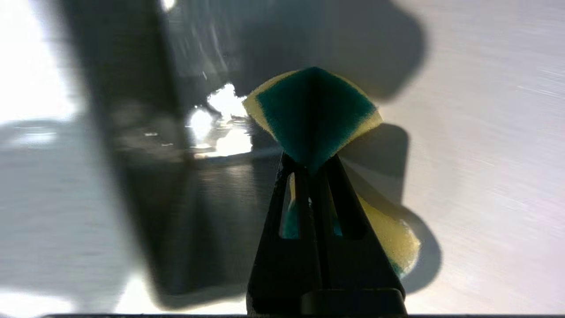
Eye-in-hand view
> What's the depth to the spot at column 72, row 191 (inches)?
The spot at column 72, row 191 sits 5.9in from the camera.
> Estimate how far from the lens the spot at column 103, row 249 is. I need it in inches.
The range from the camera to the spot at column 103, row 249 is 6.5in.
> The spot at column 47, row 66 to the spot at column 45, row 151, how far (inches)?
Straight-line distance, the spot at column 47, row 66 to the spot at column 45, row 151: 1.7in.
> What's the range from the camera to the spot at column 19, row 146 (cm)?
The estimated depth of the spot at column 19, row 146 from the camera is 13.8cm.
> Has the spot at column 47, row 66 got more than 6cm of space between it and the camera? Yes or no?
Yes.
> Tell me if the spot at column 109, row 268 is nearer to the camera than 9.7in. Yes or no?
Yes.
